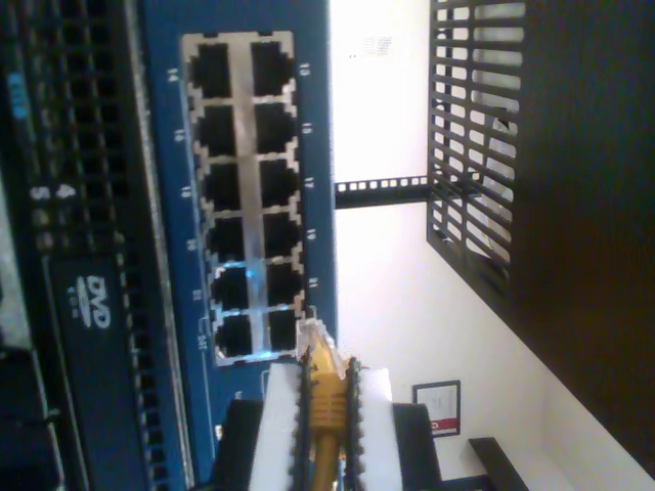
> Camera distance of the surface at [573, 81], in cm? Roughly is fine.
33 centimetres
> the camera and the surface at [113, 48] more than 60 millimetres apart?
Yes
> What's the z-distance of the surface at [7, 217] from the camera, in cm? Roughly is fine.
14 centimetres
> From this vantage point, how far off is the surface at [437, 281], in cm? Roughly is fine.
344 centimetres
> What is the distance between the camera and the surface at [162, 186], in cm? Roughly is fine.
15 centimetres
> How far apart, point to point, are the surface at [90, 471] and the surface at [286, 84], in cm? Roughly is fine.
11 centimetres
